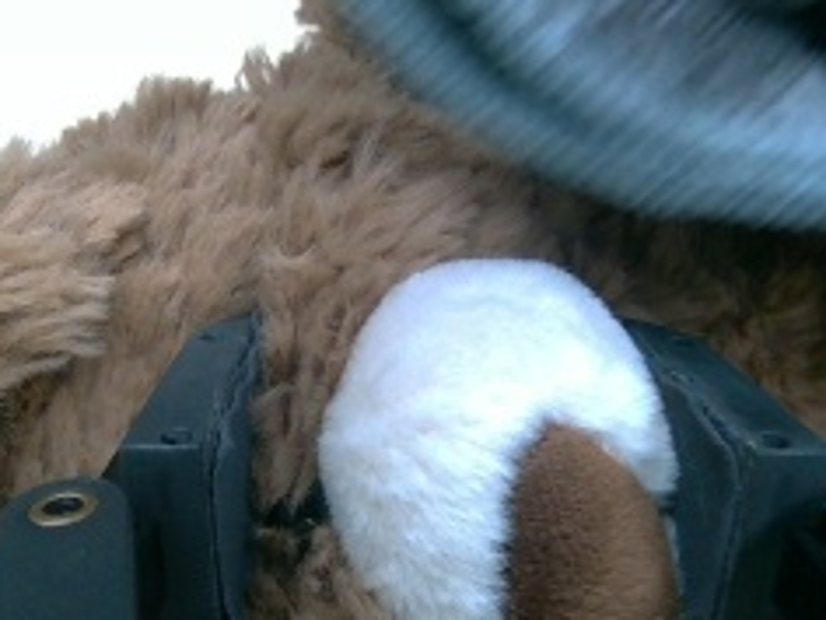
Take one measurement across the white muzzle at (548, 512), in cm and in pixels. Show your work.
True span: about 3.4 cm
Edge pixels: (343, 548), (674, 490)
Span in pixels = sqrt((674 - 343)^2 + (548 - 490)^2) = 336 px
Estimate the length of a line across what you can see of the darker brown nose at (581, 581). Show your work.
True span: about 1.6 cm
Edge pixels: (509, 581), (673, 581)
Span in pixels = 673 - 509 = 164 px
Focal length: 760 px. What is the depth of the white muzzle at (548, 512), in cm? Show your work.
Depth = focal length * true span / span in pixels = 760 * 3.4 / 336 = 7.7 cm
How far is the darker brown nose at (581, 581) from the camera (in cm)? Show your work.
Depth = focal length * true span / span in pixels = 760 * 1.6 / 164 = 7.4 cm
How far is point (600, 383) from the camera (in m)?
0.077
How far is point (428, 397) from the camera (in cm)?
7.6
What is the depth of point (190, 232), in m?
0.097
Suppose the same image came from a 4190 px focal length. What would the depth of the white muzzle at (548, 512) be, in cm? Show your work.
Depth = focal length * true span / span in pixels = 4190 * 3.4 / 336 = 42.4 cm
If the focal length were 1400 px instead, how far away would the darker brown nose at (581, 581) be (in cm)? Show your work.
Depth = focal length * true span / span in pixels = 1400 * 1.6 / 164 = 13.7 cm
